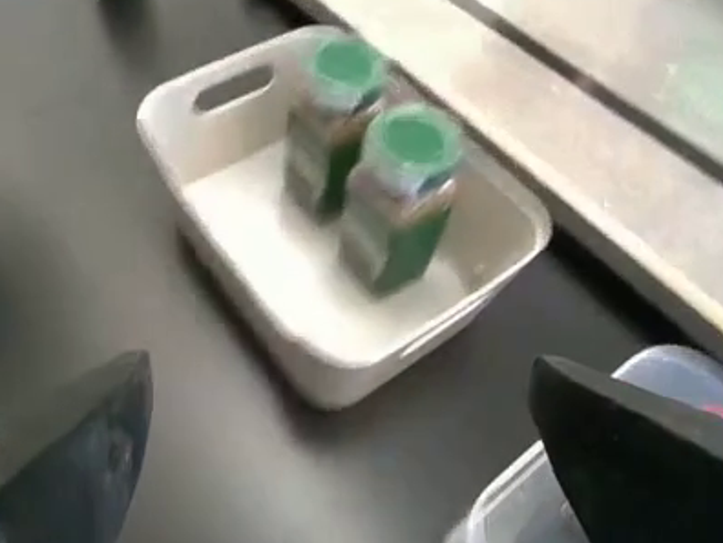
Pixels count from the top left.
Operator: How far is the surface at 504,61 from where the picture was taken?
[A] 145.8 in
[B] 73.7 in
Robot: [B] 73.7 in
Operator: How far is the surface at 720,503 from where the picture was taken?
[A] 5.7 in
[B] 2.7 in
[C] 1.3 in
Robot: [B] 2.7 in
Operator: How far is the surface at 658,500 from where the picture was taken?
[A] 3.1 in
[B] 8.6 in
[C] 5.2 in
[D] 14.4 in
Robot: [A] 3.1 in
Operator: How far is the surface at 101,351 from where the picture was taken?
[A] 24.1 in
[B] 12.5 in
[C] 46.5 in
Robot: [B] 12.5 in
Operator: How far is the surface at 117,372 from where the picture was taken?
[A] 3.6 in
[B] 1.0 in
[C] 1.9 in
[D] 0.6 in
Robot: [A] 3.6 in
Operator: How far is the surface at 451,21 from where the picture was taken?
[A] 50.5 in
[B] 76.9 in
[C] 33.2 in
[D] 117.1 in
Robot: [B] 76.9 in
